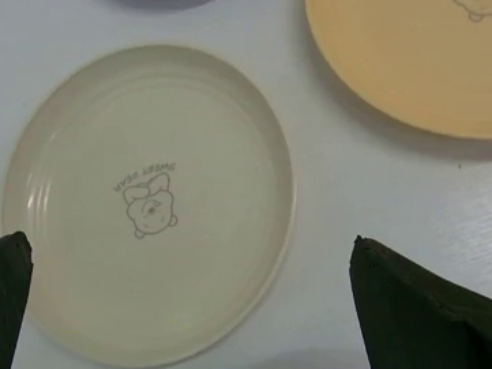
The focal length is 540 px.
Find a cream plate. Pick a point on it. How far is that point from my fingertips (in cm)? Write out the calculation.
Where the fingertips would meet: at (193, 249), depth ≈ 14.9 cm
Cream plate: at (150, 188), depth ≈ 34.1 cm
Forward = object depth - fingertip depth = 34.1 - 14.9 = 19.2 cm
Right of the fingertips ≈ -3.6 cm
Down from the fingertips ≈ -1.5 cm
Distance = √(forward² + right² + down²) = √(19.2² + (-3.6)² + (-1.5)²) = 19.6 cm
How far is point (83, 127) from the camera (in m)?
0.364
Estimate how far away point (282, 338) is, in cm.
29.7
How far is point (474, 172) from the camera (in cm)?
28.2
